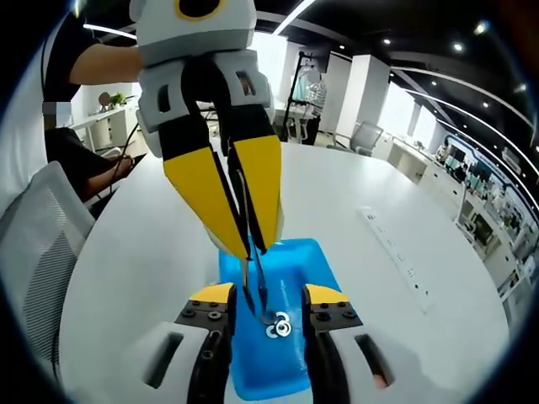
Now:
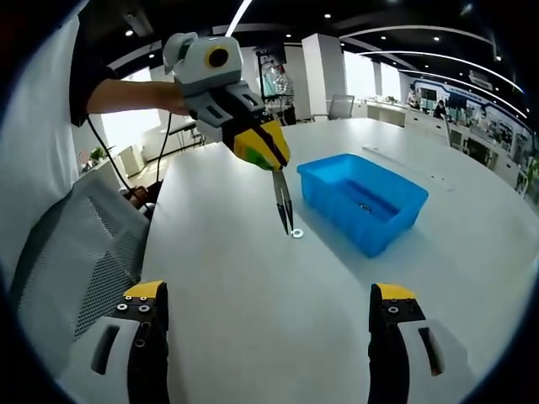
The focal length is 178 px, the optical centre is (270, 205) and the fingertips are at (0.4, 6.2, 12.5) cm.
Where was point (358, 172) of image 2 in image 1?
[310, 265]
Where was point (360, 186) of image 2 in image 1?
[307, 284]
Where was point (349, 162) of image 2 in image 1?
[308, 251]
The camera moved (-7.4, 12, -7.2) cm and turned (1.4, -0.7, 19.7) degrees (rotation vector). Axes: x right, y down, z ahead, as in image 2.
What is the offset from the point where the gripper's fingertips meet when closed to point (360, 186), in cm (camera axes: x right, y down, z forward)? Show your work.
In image 1: (307, 284)
Lens distortion: too large to triangulate
Estimated depth: about 28.5 cm
Right of the camera: about 15.8 cm
Down from the camera: about -3.4 cm
Offset = (right, down, depth) - fingertips = (15.8, -3.4, 28.5) - (0.4, 6.2, 12.5) = (15.4, -9.6, 16.0) cm
Between the fingers? no
